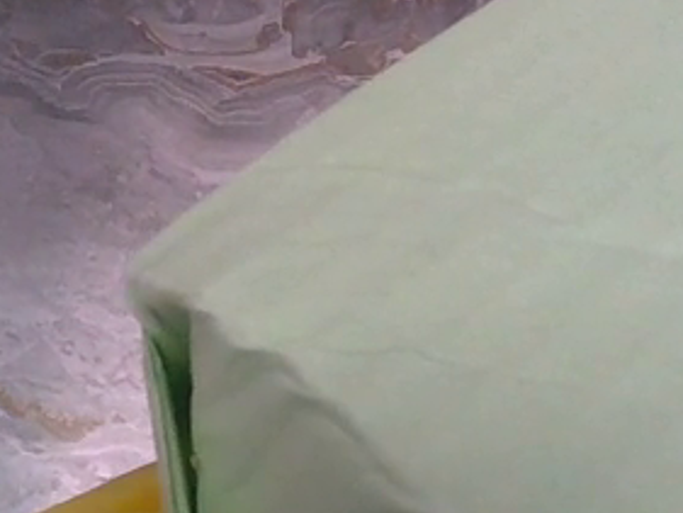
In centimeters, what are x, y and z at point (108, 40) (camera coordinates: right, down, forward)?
(-7.1, -6.6, 28.0)

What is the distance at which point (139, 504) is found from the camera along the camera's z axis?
0.085 metres

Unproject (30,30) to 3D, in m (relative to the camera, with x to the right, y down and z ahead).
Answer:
(-0.092, -0.067, 0.271)

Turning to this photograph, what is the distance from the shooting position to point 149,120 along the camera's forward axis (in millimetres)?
285

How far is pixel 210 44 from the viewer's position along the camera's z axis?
29.4 centimetres

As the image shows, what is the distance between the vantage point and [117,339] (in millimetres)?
280

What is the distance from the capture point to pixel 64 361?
27.4 cm

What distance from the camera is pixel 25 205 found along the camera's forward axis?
270 millimetres

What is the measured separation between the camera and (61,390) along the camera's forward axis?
27.3cm

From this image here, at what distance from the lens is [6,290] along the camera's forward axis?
0.267m

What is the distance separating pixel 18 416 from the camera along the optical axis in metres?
0.268
